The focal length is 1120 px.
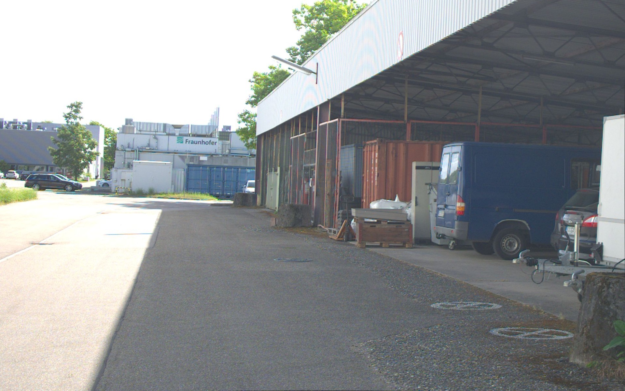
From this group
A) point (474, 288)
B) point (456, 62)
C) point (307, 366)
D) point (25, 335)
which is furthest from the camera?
point (456, 62)

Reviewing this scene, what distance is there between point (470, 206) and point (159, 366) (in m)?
13.4

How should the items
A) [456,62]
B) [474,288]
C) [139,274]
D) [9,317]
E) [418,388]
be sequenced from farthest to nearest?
[456,62] → [139,274] → [474,288] → [9,317] → [418,388]

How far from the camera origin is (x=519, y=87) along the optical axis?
38.8m

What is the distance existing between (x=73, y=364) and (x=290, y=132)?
42595mm

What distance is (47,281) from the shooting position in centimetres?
1611

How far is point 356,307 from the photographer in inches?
529

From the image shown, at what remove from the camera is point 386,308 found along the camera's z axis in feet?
43.8

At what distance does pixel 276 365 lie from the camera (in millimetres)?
9120

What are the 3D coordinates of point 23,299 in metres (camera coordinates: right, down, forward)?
(-3.55, 1.32, 13.78)

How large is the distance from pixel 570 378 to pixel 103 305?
6514mm

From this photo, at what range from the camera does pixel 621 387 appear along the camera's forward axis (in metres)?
8.24

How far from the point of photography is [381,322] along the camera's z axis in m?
12.0

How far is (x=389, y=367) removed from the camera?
923 centimetres

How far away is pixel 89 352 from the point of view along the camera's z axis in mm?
9703

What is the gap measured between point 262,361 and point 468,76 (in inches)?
1079

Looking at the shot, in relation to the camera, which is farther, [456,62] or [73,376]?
[456,62]

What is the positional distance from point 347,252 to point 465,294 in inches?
337

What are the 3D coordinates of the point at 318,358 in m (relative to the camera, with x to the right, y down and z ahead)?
(0.07, 1.43, 9.60)

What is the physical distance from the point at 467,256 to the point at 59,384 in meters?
15.5

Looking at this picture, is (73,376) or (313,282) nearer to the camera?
(73,376)

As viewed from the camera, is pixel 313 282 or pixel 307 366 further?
pixel 313 282

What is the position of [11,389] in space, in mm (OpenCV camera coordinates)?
(-2160, 1420, 8049)
